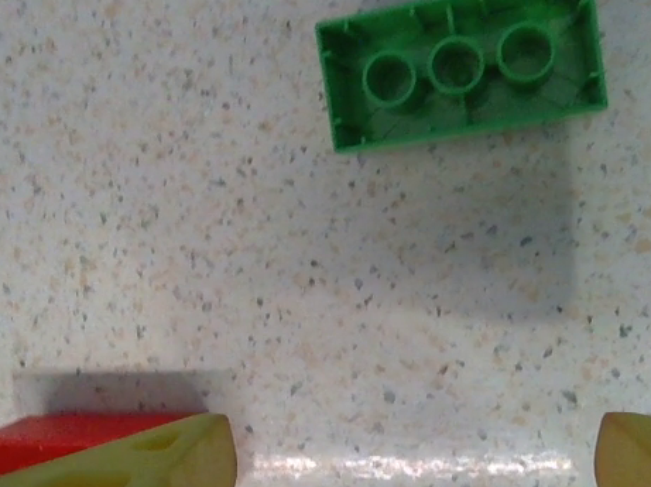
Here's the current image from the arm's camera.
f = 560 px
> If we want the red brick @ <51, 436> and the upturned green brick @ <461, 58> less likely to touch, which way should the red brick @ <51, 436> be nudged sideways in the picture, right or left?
Left
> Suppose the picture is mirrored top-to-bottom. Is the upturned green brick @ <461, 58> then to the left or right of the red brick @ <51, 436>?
Right
